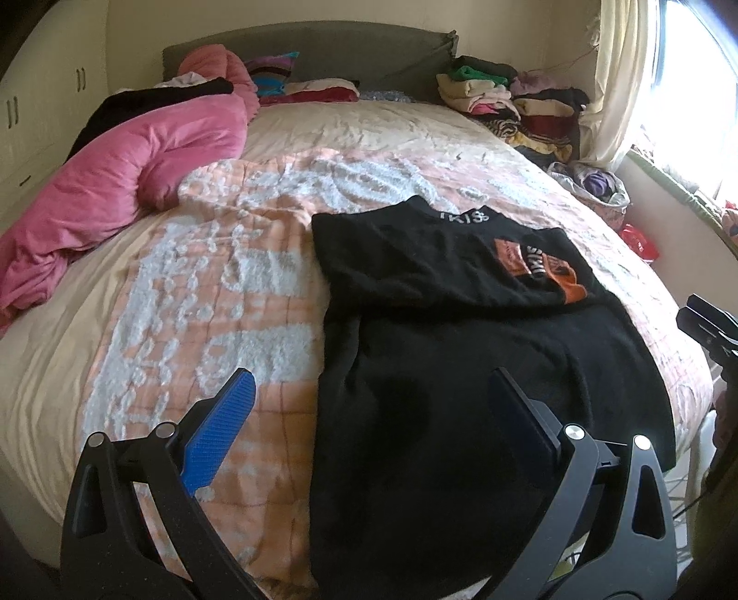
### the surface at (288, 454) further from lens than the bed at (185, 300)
no

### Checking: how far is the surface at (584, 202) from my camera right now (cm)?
114.8 centimetres

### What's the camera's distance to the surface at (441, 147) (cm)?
76.3 centimetres

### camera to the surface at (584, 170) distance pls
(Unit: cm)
121.0 centimetres

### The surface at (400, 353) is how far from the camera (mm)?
220 millimetres

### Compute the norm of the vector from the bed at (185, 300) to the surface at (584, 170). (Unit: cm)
191.3 centimetres

